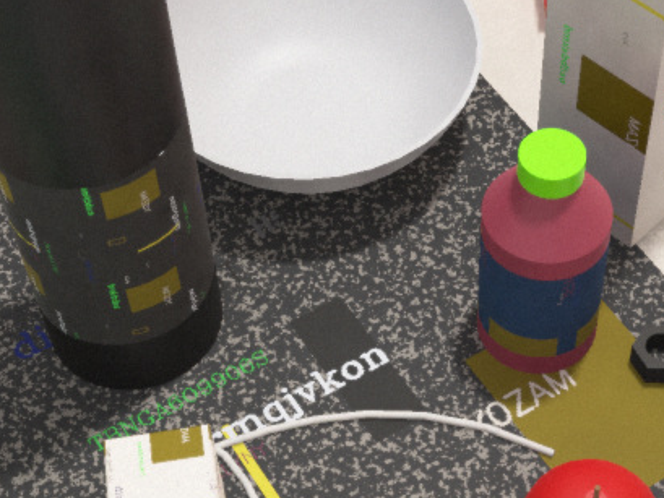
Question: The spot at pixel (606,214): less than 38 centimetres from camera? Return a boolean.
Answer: False

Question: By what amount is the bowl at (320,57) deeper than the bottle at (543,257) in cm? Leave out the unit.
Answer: 20.5

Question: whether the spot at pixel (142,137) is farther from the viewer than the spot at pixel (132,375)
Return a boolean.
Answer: False

